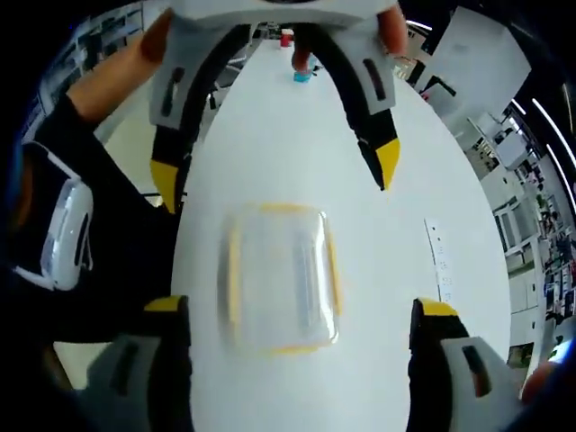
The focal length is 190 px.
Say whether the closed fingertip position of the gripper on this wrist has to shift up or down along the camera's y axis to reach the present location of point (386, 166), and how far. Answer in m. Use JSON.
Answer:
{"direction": "up", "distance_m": 0.094}

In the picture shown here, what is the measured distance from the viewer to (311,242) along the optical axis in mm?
346

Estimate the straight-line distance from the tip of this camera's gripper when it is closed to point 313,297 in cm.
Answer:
19.2

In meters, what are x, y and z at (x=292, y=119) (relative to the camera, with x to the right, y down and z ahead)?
(-0.017, -0.289, 0.496)

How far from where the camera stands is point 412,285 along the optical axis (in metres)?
0.338

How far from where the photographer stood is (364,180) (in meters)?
0.437

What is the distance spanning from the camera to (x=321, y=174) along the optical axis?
420 mm

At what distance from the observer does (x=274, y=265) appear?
0.316 metres

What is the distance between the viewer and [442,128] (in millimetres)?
771

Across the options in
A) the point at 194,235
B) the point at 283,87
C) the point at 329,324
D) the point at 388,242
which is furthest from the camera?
the point at 283,87

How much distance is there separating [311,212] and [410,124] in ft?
2.228

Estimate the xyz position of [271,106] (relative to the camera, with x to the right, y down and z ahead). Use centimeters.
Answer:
(-8.3, -35.1, 51.4)

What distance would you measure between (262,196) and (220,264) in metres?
0.154

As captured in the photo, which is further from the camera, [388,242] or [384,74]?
[388,242]

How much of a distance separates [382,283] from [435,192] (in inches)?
14.70

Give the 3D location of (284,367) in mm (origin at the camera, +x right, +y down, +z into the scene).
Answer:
(-22, 244, 240)

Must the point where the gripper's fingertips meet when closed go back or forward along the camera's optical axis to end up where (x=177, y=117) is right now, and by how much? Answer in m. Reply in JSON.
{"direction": "back", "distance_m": 0.049}

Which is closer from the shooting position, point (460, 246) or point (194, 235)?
point (194, 235)

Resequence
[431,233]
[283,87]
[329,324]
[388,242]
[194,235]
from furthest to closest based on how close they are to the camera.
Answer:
[283,87]
[431,233]
[388,242]
[194,235]
[329,324]

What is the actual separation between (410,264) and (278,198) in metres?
0.322

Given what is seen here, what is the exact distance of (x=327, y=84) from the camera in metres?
0.664

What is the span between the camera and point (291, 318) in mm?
282

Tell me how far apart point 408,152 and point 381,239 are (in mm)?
374

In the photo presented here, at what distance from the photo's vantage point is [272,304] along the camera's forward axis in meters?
0.286

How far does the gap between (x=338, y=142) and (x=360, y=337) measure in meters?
0.467

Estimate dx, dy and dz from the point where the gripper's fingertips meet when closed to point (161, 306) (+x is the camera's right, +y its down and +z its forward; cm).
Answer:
(-8.7, -0.6, -5.1)
